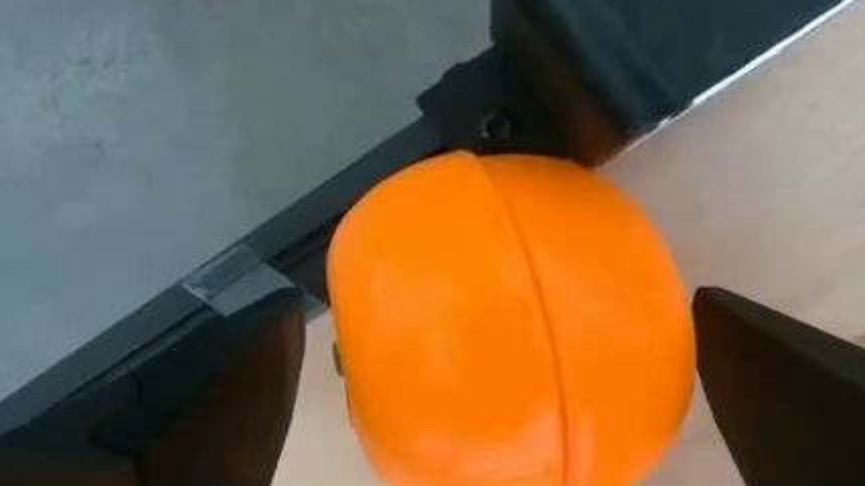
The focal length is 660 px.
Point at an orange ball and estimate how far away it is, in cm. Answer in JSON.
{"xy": [513, 341], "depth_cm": 7.7}
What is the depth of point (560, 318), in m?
0.078
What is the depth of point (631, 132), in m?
0.071
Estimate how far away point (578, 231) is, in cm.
8.4
